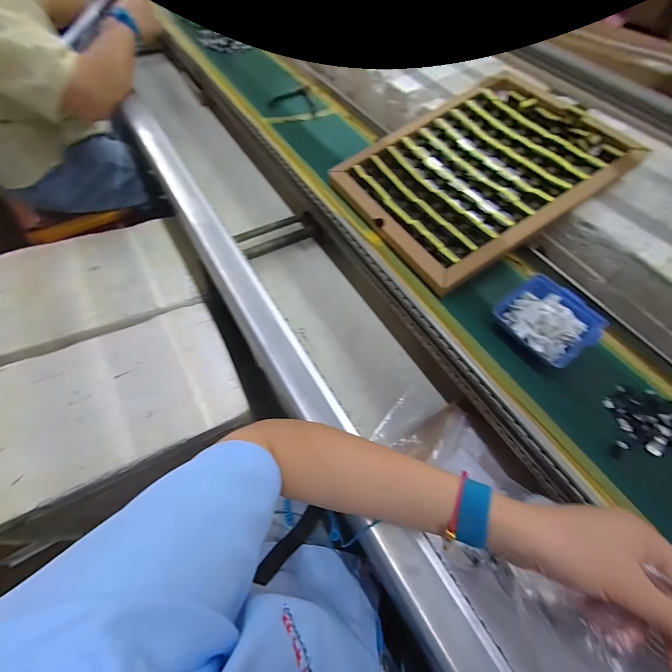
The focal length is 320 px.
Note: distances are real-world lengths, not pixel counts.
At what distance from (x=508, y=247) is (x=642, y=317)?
0.225m

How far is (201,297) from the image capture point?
28.12 inches

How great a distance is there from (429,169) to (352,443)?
1.484 feet

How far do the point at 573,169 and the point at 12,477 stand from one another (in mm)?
992

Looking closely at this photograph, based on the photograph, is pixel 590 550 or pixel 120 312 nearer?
pixel 590 550

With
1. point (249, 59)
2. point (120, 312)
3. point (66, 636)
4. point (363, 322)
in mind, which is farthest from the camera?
point (249, 59)

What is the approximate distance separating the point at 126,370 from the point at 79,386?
0.270 ft

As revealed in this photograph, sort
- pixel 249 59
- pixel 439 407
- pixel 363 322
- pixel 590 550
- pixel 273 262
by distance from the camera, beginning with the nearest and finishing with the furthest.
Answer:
pixel 590 550 < pixel 439 407 < pixel 363 322 < pixel 273 262 < pixel 249 59

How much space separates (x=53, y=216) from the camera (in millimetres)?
870

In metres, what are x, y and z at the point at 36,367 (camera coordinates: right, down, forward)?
(-0.570, 0.061, 0.605)

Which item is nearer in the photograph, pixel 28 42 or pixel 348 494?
pixel 348 494

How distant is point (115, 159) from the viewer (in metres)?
0.854

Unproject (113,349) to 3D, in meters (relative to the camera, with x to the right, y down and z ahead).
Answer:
(-0.446, 0.026, 0.634)

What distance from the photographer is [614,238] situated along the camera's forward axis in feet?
1.473

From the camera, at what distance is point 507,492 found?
1.214 ft

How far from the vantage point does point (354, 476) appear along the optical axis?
0.257 meters

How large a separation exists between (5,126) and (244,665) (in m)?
1.097

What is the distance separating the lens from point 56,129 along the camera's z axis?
2.551 feet

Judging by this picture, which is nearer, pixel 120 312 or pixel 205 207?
pixel 205 207

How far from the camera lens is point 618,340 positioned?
1.356 feet

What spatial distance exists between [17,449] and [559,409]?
814 mm

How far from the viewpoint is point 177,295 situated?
2.327 feet

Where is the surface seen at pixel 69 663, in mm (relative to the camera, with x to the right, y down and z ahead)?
(-80, 98, 95)
